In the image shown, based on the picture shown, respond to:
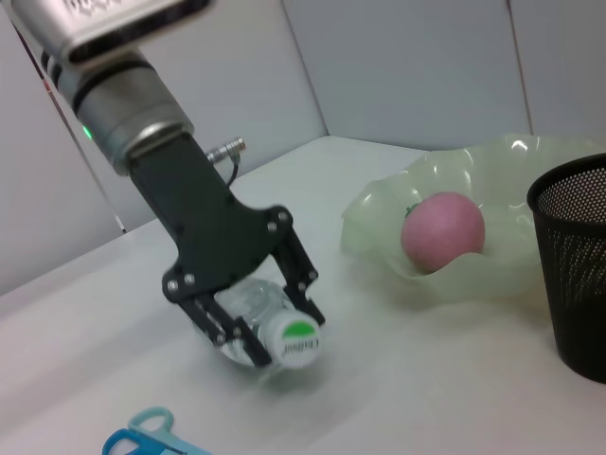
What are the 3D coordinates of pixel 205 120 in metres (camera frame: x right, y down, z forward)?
(-0.153, -0.160, 0.850)

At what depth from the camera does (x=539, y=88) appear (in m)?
0.54

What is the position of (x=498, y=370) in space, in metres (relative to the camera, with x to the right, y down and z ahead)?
(0.116, 0.087, 0.355)

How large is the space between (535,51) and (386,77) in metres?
0.23

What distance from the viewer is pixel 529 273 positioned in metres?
0.38

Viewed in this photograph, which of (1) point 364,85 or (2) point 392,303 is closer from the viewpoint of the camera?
(2) point 392,303

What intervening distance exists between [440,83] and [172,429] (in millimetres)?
463

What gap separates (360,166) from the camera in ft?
2.48

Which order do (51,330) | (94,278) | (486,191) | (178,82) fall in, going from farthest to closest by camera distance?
(178,82) → (94,278) → (51,330) → (486,191)

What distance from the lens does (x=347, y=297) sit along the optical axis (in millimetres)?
483

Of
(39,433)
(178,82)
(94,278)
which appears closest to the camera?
(39,433)

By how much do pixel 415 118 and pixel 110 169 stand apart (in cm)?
42.5

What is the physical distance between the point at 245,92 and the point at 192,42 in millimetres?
103

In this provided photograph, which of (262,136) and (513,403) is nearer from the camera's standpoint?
(513,403)

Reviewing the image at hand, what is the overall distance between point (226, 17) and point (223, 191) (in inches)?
22.39

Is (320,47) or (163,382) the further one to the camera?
(320,47)

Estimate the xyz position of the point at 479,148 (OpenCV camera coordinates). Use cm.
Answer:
(15.8, -7.5, 53.5)

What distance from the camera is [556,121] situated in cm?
54.4

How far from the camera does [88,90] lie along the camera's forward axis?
32.0cm

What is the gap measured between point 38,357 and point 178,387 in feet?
0.67

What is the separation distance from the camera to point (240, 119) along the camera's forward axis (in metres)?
0.87

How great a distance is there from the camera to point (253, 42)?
0.85m

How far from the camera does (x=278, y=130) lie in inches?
35.58
